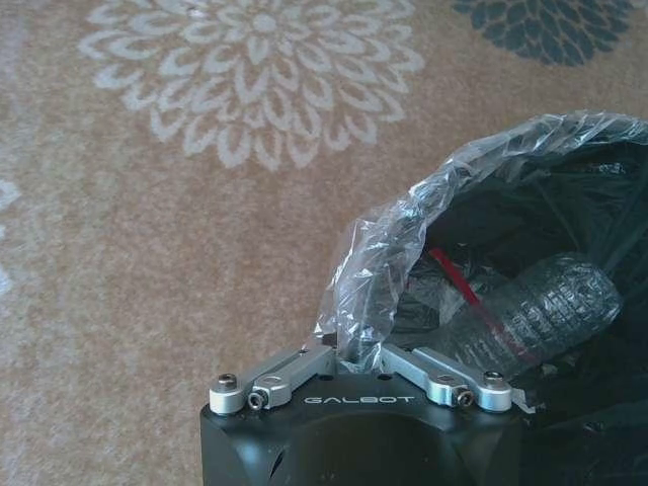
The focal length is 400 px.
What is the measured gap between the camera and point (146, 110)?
18.24 inches

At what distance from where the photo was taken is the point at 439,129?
534 millimetres

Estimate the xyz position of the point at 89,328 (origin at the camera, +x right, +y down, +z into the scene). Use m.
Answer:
(-0.233, 0.079, 0.392)

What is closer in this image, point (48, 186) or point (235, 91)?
point (48, 186)

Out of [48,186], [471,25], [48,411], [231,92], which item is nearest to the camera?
[48,411]

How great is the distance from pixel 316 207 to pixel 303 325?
5.52 inches

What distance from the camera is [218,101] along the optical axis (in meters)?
0.486

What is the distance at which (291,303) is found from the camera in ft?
1.437

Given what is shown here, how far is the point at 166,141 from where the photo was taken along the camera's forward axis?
0.459 meters

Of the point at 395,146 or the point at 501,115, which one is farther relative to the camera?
the point at 501,115

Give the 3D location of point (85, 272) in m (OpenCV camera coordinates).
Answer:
(-0.244, 0.024, 0.404)

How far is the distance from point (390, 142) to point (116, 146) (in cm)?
32.7

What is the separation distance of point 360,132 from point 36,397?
0.451 meters

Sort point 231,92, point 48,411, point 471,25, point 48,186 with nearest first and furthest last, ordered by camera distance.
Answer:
point 48,411, point 48,186, point 231,92, point 471,25

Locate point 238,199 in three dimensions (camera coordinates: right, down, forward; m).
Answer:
(-0.100, -0.056, 0.459)

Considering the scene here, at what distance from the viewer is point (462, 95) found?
0.557 metres

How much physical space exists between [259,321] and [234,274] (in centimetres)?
5.8

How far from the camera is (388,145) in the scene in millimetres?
514

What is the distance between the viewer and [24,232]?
0.402 metres

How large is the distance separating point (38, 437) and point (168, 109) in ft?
1.188

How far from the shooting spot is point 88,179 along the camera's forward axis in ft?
1.408

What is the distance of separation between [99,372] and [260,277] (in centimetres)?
18.1

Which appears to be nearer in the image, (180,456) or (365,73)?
(180,456)
